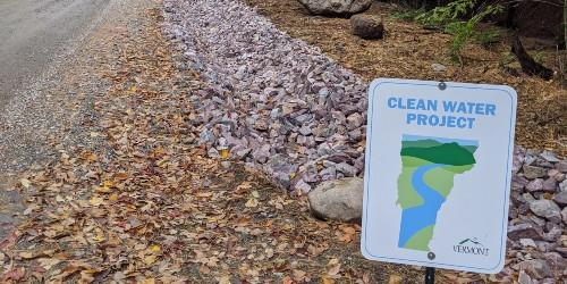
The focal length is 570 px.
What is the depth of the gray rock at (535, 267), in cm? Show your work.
Edges: (519, 268), (550, 268)
True size ~ 19.1 cm
Size in pixels = 550 - 519 = 31 px
Depth = focal length * true size / size in pixels = 570 * 19.1 / 31 = 351.2 cm
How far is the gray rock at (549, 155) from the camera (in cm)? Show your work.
Edges: (542, 151), (558, 161)
True size ~ 16.2 cm
Size in pixels = sqrt((558 - 542)**2 + (161 - 151)**2) = 19 px
Depth = focal length * true size / size in pixels = 570 * 16.2 / 19 = 486.0 cm
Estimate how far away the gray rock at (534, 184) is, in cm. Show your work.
Edges: (525, 186), (542, 186)
True size ~ 13.3 cm
Size in pixels = 542 - 525 = 17 px
Depth = focal length * true size / size in pixels = 570 * 13.3 / 17 = 445.9 cm
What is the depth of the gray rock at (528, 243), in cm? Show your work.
Edges: (519, 242), (535, 243)
True size ~ 11.1 cm
Size in pixels = sqrt((535 - 519)**2 + (243 - 242)**2) = 16 px
Depth = focal length * true size / size in pixels = 570 * 11.1 / 16 = 395.4 cm
